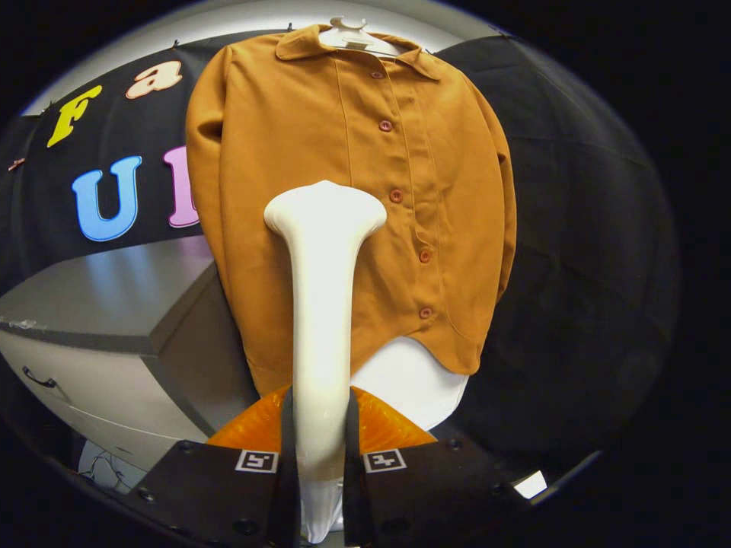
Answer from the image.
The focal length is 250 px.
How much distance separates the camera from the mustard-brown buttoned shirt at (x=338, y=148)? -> 231 mm.
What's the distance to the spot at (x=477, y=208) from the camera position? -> 308 mm.
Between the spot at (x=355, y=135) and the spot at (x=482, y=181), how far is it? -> 188 mm.
